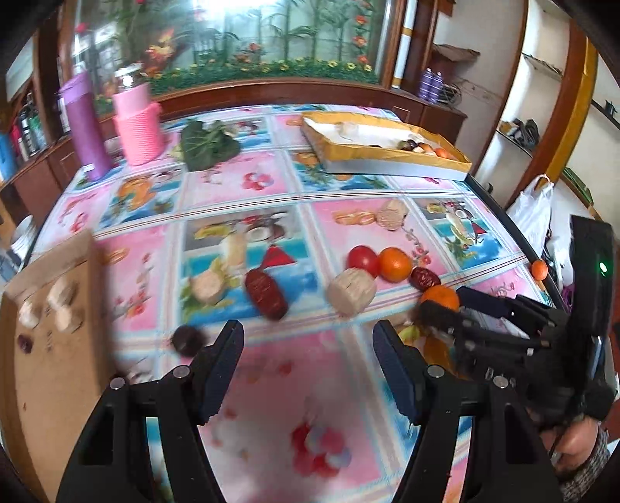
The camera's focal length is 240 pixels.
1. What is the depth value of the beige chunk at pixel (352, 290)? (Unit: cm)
The beige chunk at pixel (352, 290) has a depth from the camera of 17.3 centimetres.
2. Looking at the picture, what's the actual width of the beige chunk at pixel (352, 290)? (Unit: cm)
The true width of the beige chunk at pixel (352, 290) is 3.9 centimetres.
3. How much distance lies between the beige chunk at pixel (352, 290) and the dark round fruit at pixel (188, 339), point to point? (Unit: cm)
The direct distance between the beige chunk at pixel (352, 290) and the dark round fruit at pixel (188, 339) works out to 12.5 centimetres.
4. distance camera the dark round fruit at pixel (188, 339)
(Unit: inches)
The depth of the dark round fruit at pixel (188, 339) is 5.8 inches.
